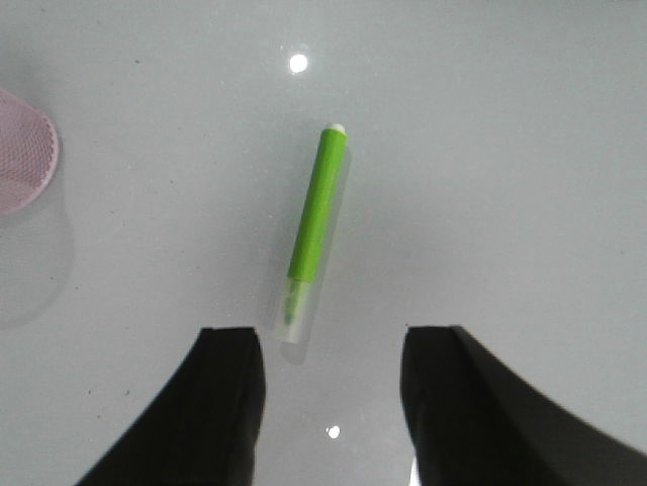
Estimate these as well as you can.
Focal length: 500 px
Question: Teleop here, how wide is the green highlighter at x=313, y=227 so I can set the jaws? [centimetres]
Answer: 1.7 centimetres.

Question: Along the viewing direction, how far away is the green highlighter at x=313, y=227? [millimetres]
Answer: 290 millimetres.

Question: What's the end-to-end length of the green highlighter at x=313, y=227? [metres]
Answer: 0.134 metres.

